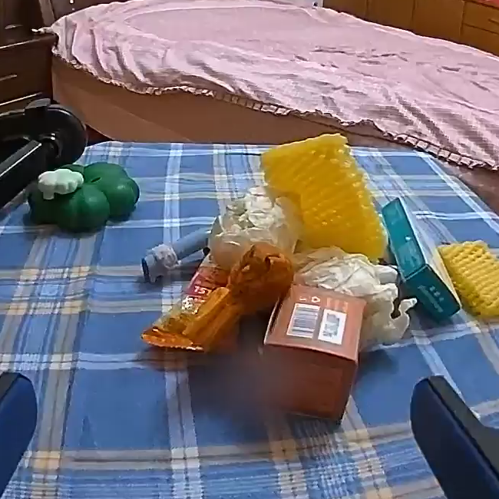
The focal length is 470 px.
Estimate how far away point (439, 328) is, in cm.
28.4
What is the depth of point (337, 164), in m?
0.253
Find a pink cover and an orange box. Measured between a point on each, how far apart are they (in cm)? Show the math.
Pink cover: pixel (318, 78), depth ≈ 109.4 cm
Orange box: pixel (310, 348), depth ≈ 20.4 cm
Gap in the image plane ≈ 49.3 cm
Depth gap = 109.4 − 20.4 = 89.0 cm
Straight-line distance = √(gap in the image plane² + depth gap²) = √(49.3² + 89.0²) = 101.7 cm
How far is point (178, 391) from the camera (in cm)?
24.1
